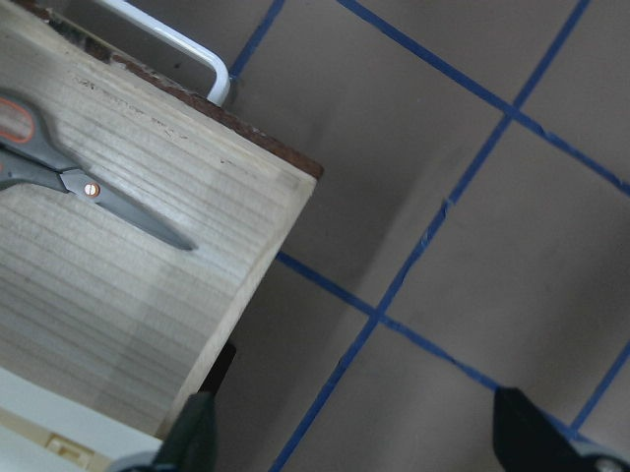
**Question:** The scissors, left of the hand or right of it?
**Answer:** left

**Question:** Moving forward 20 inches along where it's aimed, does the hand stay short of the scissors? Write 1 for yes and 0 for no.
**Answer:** 0

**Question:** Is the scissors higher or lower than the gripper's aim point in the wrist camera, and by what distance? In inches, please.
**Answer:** 4 inches up

